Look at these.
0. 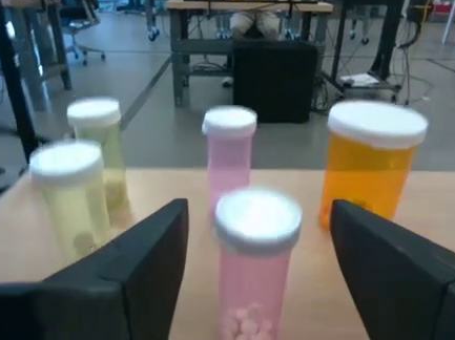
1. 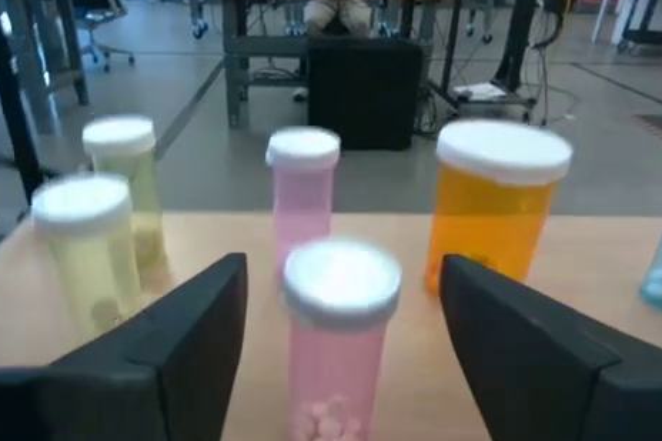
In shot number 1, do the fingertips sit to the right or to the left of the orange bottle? left
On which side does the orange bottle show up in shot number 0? right
